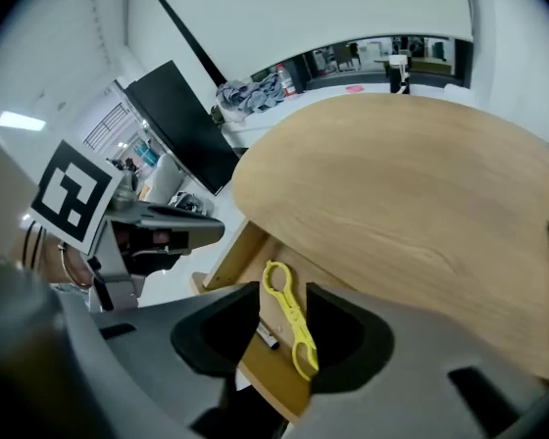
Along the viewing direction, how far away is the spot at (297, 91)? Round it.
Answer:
Approximately 72cm.
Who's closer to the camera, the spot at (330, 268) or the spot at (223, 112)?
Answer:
The spot at (330, 268).
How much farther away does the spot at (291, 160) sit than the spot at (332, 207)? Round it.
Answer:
Approximately 9cm.
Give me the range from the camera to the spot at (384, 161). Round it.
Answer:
Approximately 17cm.
